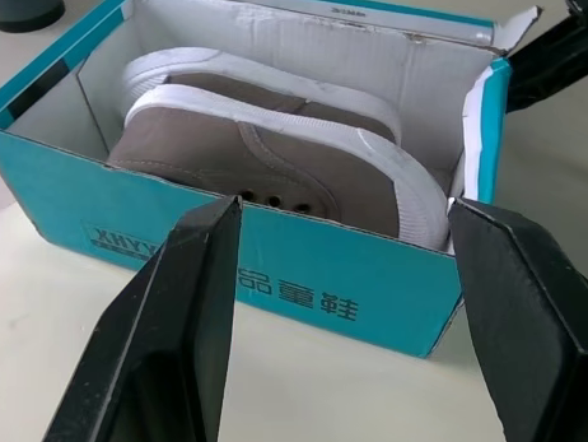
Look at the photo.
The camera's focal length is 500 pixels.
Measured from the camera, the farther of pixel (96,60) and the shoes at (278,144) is pixel (96,60).
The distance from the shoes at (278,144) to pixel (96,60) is 0.107 metres.
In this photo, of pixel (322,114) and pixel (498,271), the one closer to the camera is pixel (498,271).
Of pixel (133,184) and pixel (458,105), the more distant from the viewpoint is pixel (458,105).
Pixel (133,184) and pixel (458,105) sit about 0.160 metres from each other.
